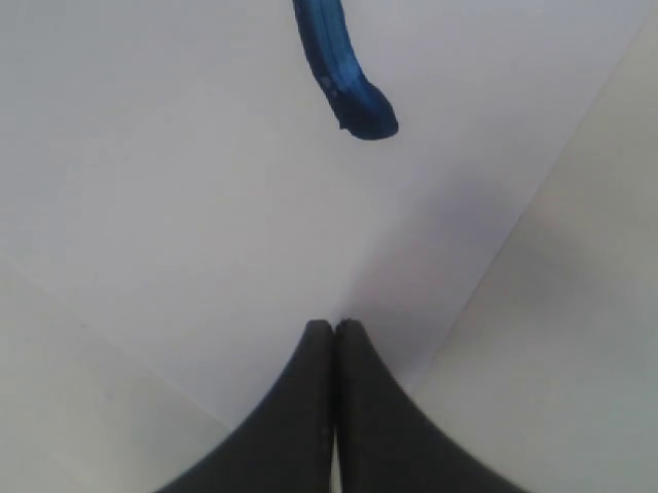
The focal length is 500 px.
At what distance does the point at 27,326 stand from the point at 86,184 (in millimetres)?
41

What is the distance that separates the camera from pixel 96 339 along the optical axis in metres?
0.134

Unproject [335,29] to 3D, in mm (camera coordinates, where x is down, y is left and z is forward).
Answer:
(-59, -3, 153)

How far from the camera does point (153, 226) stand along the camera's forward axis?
0.141 m

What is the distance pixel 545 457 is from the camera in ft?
0.399

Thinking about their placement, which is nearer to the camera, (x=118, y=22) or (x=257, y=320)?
(x=257, y=320)

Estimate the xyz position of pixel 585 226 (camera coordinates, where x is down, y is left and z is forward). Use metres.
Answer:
(0.001, -0.068, 0.135)

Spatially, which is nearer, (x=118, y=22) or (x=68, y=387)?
(x=68, y=387)

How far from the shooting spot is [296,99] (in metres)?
0.149

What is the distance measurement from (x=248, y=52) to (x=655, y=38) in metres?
0.119

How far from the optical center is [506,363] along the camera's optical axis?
128mm

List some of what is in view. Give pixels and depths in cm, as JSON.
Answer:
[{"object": "paper", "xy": [205, 174], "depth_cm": 14.5}, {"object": "single curved blue stroke", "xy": [337, 73], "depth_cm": 15.0}]

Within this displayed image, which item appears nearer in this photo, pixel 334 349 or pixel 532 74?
pixel 334 349

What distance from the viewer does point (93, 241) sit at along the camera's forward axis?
0.462 ft

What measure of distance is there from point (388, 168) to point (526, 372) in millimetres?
64

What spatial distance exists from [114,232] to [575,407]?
12.8 cm

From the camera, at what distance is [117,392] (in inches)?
5.12

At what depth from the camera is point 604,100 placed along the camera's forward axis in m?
0.144
